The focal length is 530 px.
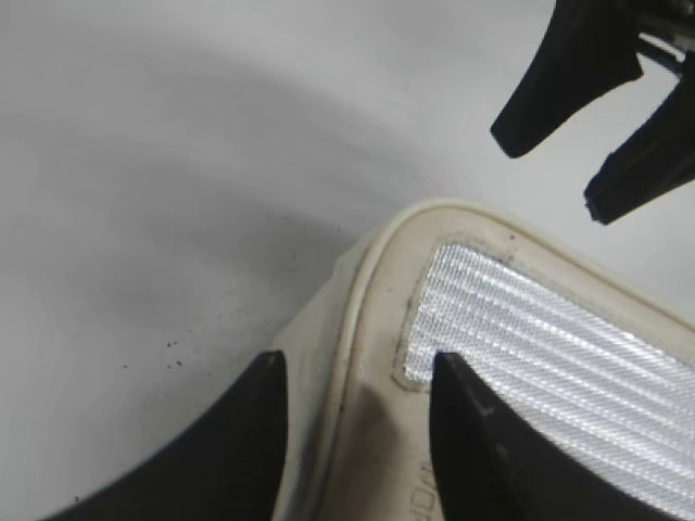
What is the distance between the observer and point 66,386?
25.3cm

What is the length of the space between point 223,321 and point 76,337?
6.9 cm

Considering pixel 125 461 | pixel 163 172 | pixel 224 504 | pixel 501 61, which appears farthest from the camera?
pixel 501 61

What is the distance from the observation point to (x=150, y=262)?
0.283 meters

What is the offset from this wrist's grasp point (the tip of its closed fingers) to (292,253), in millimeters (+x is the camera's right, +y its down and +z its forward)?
(-34, -29, 181)

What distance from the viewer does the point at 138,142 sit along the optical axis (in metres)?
0.306

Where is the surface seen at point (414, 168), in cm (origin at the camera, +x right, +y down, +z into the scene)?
(4.2, -4.7, 33.8)

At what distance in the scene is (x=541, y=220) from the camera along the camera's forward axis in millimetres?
345

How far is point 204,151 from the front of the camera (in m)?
0.312

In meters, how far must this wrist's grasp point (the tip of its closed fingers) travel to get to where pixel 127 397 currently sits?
0.178

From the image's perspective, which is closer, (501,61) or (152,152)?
(152,152)

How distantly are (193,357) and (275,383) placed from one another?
0.182 metres

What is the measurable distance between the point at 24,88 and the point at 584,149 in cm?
35.5

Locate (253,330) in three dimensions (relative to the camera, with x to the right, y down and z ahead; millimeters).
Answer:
(-49, 46, 281)

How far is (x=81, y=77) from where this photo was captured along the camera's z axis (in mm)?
313

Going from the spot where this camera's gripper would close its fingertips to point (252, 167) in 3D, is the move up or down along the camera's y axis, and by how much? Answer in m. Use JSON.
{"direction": "up", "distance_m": 0.080}

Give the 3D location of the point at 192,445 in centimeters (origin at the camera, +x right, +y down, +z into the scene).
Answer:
(-2.3, 3.0, 8.0)

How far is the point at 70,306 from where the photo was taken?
0.267 meters

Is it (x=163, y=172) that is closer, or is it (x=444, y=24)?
(x=163, y=172)

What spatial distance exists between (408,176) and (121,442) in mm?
214

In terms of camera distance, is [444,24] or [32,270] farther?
[444,24]

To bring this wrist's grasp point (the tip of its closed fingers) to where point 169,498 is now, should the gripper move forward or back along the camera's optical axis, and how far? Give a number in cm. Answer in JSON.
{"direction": "back", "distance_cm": 5.4}

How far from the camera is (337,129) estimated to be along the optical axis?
1.105 feet

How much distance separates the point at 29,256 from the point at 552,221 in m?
0.302

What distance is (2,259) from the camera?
0.268 meters

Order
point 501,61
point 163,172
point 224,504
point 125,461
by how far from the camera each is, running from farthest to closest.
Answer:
point 501,61
point 163,172
point 125,461
point 224,504

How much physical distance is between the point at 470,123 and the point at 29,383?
0.968 feet
